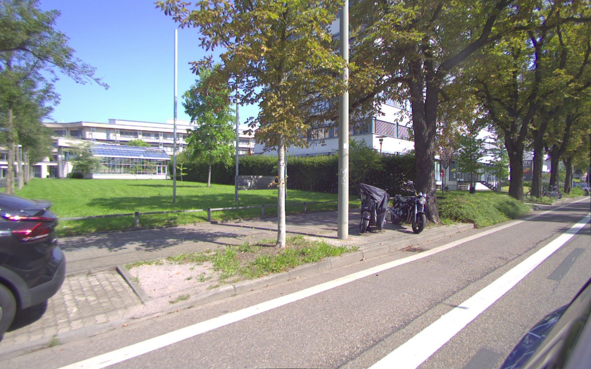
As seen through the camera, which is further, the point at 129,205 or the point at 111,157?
the point at 111,157

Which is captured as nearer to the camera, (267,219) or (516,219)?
(267,219)

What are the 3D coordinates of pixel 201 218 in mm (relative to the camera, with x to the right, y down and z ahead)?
(-2864, 1136, 9668)

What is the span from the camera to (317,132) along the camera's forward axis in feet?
43.5

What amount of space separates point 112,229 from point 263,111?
5032mm

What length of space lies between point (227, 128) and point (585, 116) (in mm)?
31017

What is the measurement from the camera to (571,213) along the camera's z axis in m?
13.6

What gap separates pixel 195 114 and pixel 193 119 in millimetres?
891

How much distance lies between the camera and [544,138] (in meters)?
25.8

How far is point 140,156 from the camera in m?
56.2

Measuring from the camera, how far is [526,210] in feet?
46.8

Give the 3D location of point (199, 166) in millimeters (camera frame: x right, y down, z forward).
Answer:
(-13042, -1958, 43073)

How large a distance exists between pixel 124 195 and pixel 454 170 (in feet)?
122

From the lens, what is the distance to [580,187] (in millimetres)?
31990

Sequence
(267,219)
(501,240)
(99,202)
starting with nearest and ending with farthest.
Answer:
(501,240)
(267,219)
(99,202)

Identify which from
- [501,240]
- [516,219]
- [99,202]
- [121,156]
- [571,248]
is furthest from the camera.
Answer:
[121,156]

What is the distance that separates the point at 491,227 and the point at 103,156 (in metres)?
57.3

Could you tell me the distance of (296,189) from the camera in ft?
84.5

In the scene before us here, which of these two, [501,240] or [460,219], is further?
[460,219]

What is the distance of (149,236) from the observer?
24.1 feet

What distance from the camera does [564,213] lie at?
13.8 m

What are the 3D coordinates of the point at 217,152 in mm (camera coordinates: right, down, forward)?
(-6474, -2449, 26785)

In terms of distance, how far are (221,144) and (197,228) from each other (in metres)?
19.5
